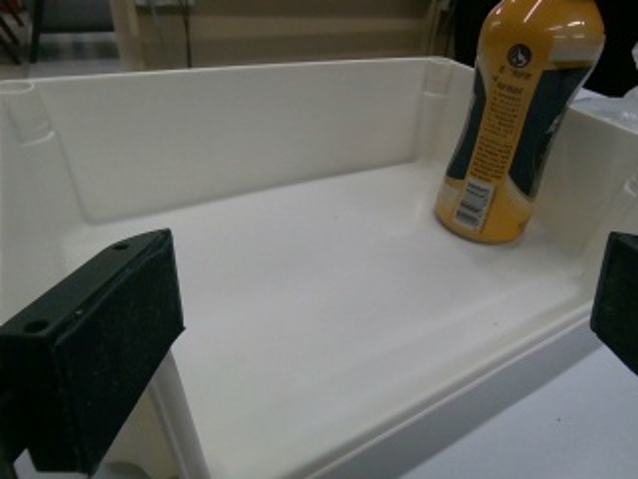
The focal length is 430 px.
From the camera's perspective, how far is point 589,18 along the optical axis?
20.0cm

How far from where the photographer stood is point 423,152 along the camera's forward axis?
0.358 meters

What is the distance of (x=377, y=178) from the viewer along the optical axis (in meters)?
0.333

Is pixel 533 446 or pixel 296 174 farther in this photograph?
pixel 296 174

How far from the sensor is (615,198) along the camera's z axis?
23.7 cm

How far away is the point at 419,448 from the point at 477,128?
0.566ft

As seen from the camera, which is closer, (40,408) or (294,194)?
(40,408)

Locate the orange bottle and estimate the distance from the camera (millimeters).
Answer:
[517, 110], 226 millimeters

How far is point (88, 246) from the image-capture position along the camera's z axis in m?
0.245

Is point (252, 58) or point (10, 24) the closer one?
point (252, 58)

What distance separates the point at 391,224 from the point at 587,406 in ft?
0.485

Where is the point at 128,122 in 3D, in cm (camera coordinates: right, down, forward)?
(-10.6, -6.5, 24.6)

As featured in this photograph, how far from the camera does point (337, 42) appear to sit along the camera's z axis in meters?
1.642

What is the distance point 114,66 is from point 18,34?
83.8 cm

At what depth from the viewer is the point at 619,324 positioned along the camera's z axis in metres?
0.083

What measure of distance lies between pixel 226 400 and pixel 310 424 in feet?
0.116

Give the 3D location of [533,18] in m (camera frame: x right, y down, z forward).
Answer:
(0.104, -0.107, 0.204)

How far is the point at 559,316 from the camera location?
0.220m
